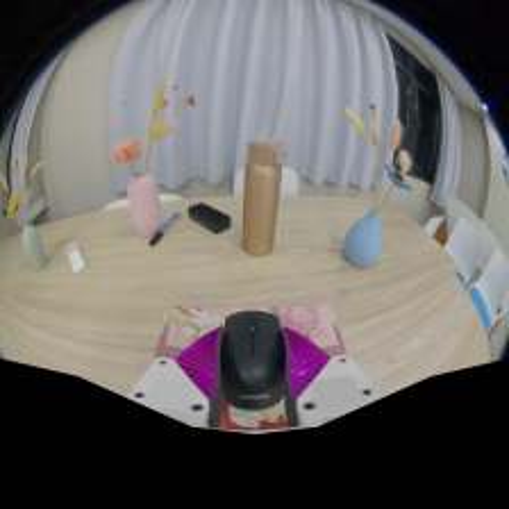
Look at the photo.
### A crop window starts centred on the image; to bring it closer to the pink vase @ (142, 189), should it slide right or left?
left

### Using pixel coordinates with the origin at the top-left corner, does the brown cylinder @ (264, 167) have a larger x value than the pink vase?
yes

